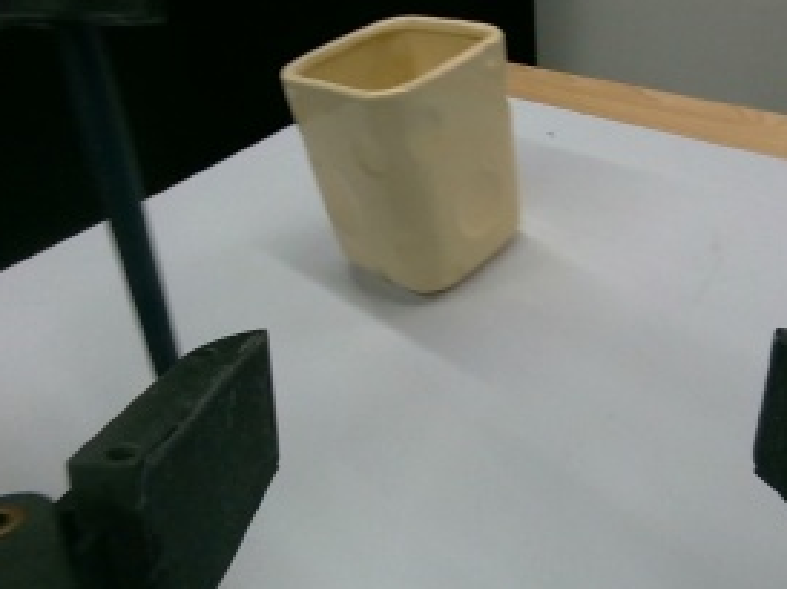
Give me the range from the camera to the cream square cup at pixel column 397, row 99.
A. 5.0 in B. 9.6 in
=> B
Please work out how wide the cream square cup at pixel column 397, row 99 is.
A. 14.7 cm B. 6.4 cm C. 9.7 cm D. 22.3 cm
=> C
